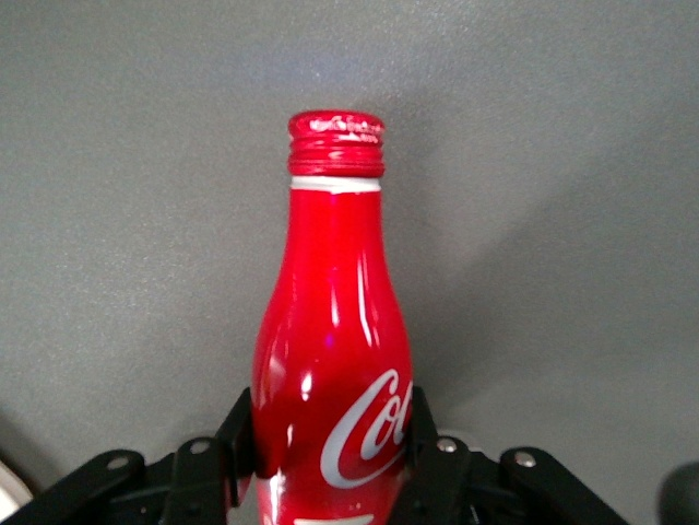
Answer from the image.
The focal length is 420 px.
**Which has the larger distance to the camera, point <60, 500> or point <367, 455>? Tell me briefly.**
Point <367, 455> is the farther one.

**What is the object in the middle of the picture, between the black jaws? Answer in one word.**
Bottle

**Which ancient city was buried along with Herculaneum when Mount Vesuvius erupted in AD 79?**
Pompeii

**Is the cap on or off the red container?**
The cap is on.

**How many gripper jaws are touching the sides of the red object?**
Two jaws

